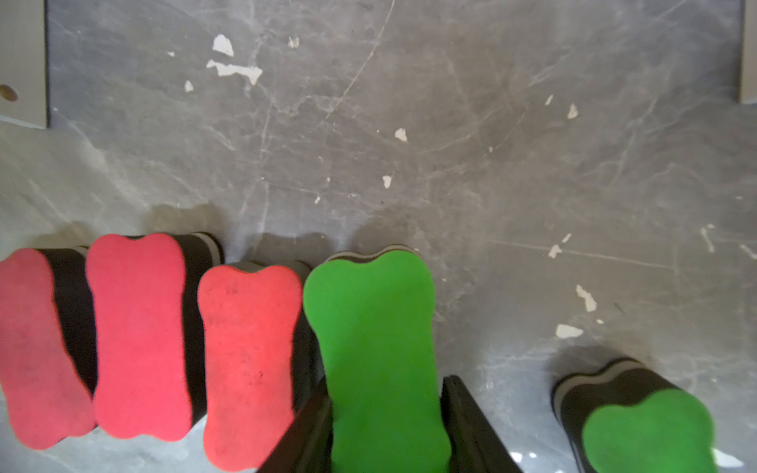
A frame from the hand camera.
### The gripper tips — how far from the green eraser located at [379, 347]?
[A] 59mm
[B] 27mm
[B] 27mm

